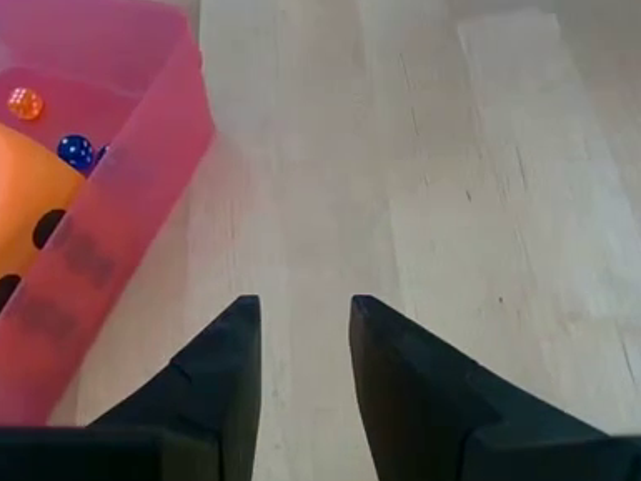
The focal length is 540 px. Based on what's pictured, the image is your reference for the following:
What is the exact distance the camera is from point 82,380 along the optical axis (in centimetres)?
22.4

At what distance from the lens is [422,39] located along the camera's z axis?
0.289 metres

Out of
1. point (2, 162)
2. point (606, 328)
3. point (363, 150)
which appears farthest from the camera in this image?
point (363, 150)

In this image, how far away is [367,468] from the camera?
20.2 centimetres

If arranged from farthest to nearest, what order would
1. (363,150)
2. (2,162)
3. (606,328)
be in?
(363,150) > (606,328) > (2,162)

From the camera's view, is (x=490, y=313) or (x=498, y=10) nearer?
(x=490, y=313)

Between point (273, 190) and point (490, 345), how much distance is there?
115 millimetres

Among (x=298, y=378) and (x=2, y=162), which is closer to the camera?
(x=2, y=162)

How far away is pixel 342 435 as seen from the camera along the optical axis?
0.208 metres

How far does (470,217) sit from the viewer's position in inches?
9.52

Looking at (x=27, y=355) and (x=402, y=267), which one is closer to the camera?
(x=27, y=355)

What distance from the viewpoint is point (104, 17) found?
25.6 centimetres

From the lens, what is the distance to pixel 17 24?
291mm

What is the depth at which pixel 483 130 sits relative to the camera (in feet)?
0.854

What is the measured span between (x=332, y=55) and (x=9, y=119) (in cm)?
19.4

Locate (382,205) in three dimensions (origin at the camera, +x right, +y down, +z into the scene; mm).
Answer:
(27, -16, 248)

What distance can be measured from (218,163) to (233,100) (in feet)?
0.134

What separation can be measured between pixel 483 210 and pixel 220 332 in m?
0.181

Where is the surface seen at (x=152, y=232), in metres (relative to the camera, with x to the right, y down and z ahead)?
(-0.079, -0.004, 0.246)

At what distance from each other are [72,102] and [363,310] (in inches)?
10.47

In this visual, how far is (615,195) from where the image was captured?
240 millimetres

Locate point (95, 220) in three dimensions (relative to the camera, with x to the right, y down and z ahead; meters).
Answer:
(-0.086, -0.008, 0.197)

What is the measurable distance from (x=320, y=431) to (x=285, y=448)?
1.5 centimetres
